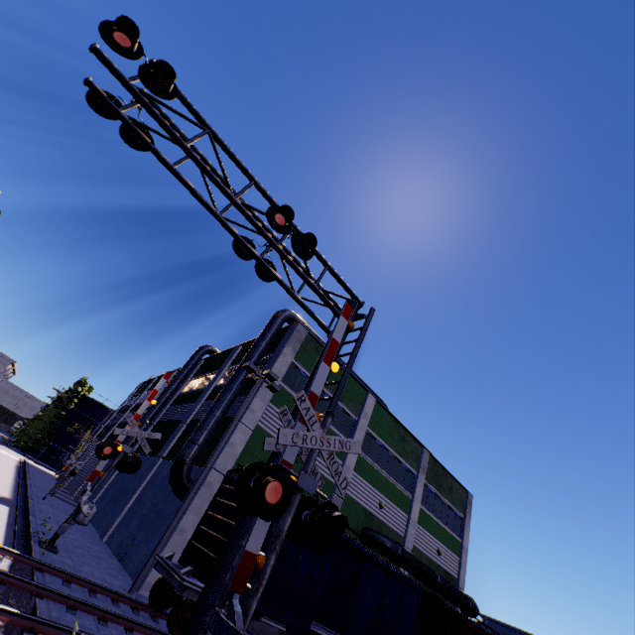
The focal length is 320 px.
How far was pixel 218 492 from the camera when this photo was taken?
13273 mm

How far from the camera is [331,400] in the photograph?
24.6ft

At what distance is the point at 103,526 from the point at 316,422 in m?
22.5

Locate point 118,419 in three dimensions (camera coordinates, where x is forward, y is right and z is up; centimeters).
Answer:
(4225, -2647, -1353)

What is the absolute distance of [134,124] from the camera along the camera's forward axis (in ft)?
23.6

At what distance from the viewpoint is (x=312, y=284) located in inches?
311

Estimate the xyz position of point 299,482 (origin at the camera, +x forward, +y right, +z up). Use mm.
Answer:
(5090, -294, -2648)

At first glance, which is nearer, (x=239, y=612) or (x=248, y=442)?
(x=239, y=612)

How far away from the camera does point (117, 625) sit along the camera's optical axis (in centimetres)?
855

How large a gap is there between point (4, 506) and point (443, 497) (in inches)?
1159

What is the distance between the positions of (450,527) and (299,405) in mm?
29919

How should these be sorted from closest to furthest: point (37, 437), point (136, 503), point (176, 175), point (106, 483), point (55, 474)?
point (176, 175) → point (136, 503) → point (106, 483) → point (55, 474) → point (37, 437)

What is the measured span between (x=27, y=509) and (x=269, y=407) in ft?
42.8

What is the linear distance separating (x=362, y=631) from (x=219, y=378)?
17357 millimetres

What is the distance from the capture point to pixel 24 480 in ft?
84.2

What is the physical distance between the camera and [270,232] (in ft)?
27.8

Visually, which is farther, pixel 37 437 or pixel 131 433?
pixel 37 437

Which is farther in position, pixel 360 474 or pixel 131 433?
pixel 360 474

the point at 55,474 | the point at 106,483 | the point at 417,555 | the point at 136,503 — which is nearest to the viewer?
the point at 136,503

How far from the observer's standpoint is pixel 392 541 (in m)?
20.4

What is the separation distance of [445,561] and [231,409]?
22.0m

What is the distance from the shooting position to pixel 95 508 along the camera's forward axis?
12586 millimetres

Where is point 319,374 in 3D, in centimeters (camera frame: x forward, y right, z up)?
(614, 5, -110)
